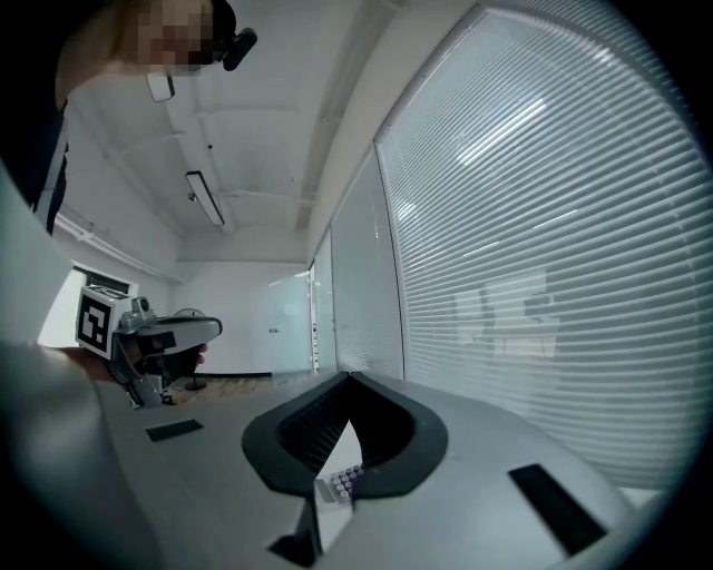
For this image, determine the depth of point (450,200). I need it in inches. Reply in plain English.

From the lens, point (450,200) is about 19.3 inches away.

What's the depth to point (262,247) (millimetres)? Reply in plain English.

In camera coordinates, point (262,247) has a depth of 3246 millimetres.

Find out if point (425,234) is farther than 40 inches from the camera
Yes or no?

no

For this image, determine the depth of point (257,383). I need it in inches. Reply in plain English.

The z-distance from the camera to point (257,383) is 99.4 inches.

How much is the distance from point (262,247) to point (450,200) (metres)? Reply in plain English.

A string stretched from point (262,247) to point (450,200) would measure 3.625 metres.

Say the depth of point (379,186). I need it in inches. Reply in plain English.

The depth of point (379,186) is 35.9 inches.

